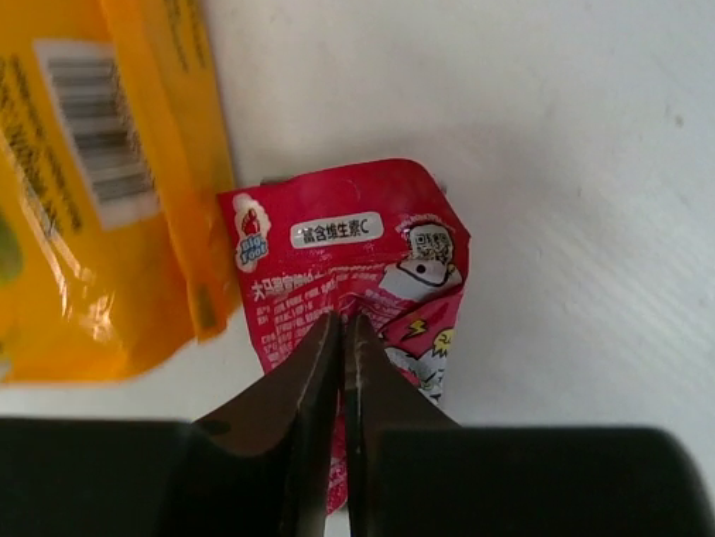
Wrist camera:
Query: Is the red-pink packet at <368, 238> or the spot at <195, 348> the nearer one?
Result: The red-pink packet at <368, 238>.
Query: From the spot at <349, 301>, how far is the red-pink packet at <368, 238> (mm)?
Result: 18 mm.
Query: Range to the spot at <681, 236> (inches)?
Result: 6.5 in.
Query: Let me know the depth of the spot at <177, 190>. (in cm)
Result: 15.3 cm.
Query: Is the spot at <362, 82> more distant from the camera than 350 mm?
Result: Nope.
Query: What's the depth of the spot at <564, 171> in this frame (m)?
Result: 0.171 m.
